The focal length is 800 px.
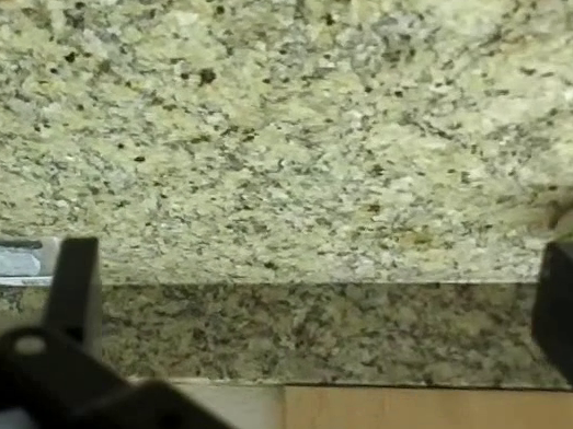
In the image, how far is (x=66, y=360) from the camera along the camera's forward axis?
0.11m

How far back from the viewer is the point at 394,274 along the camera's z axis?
619 millimetres

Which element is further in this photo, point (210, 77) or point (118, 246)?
point (118, 246)

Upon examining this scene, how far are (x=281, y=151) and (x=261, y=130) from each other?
24 millimetres

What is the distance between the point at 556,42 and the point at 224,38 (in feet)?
0.49

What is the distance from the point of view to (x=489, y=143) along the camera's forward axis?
0.45 meters

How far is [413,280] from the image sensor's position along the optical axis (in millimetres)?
630

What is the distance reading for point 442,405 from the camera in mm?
598

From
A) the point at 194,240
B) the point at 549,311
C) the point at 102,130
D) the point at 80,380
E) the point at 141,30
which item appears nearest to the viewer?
the point at 80,380

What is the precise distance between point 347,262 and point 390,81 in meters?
0.22

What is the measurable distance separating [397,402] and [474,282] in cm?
10.9

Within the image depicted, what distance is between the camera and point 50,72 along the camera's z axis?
1.285ft

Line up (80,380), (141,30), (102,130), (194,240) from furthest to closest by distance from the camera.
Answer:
(194,240) → (102,130) → (141,30) → (80,380)

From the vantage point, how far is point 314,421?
0.60 m

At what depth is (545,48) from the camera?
1.247 ft

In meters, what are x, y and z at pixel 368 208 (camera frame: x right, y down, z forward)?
(0.051, -0.004, 0.524)

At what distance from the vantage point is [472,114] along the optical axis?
1.400 feet

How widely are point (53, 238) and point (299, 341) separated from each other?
202mm

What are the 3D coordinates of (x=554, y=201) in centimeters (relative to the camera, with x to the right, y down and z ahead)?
(15.8, -0.8, 51.0)

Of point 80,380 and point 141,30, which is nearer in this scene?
point 80,380

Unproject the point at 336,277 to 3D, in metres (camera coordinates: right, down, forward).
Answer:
(0.037, 0.048, 0.626)

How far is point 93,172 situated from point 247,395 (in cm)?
22.7
